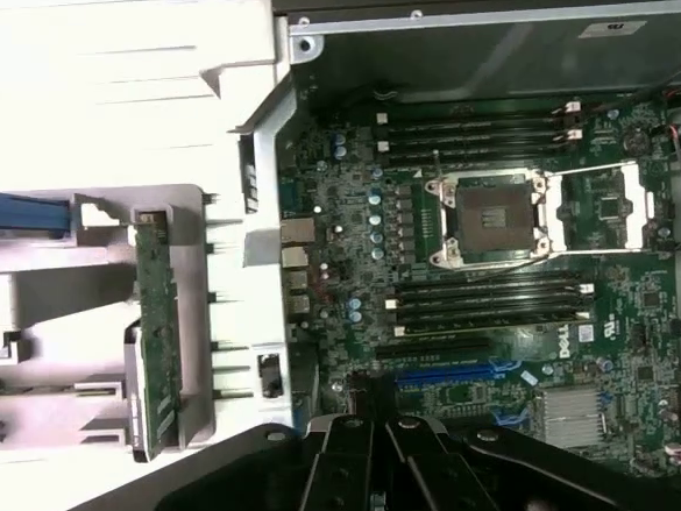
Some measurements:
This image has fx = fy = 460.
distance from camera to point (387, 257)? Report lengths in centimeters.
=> 35.1 cm
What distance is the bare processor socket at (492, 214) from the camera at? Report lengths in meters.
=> 0.349 m
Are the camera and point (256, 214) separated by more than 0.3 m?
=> no
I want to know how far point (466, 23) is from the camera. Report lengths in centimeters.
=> 20.2 cm
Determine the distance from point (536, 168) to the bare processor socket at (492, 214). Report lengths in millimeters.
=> 49 mm
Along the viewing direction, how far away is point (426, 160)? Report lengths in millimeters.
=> 349 mm
